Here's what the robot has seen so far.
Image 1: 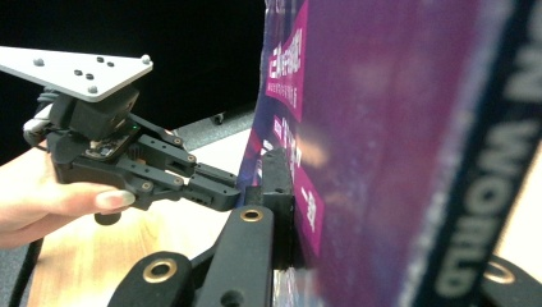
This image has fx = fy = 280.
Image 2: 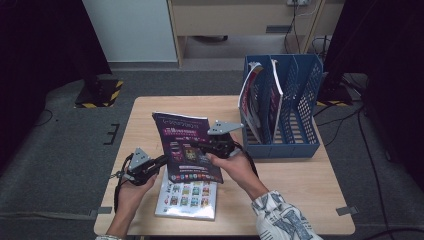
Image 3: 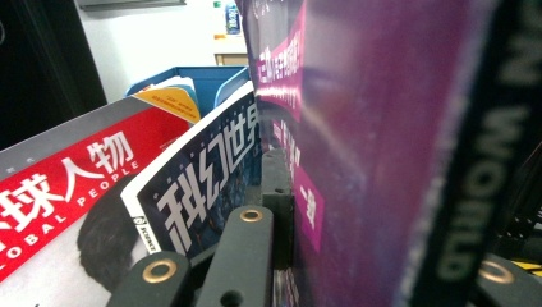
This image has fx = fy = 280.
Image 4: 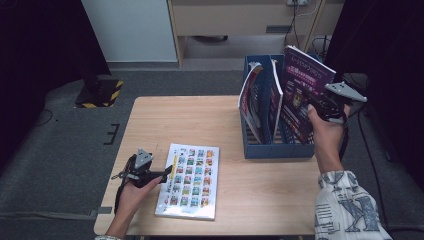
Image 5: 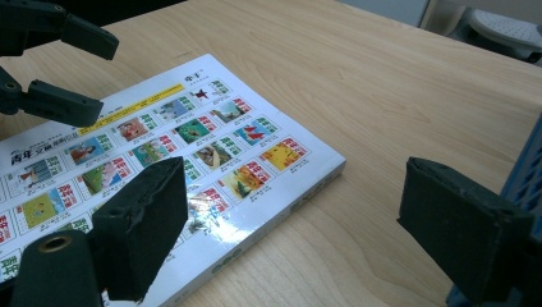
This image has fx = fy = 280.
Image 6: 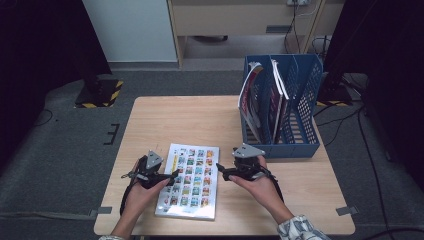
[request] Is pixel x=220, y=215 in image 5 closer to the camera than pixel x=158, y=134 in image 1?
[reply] Yes.
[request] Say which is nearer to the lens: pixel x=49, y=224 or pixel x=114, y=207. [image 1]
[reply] Pixel x=114, y=207.
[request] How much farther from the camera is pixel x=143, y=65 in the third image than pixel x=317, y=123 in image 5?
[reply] 129.0 centimetres.
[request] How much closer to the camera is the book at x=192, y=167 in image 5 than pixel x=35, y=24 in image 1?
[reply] 72.5 centimetres.
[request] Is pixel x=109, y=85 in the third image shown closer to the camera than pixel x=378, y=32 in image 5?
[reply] No.
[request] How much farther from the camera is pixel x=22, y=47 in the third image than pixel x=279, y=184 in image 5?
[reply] 111.6 centimetres.
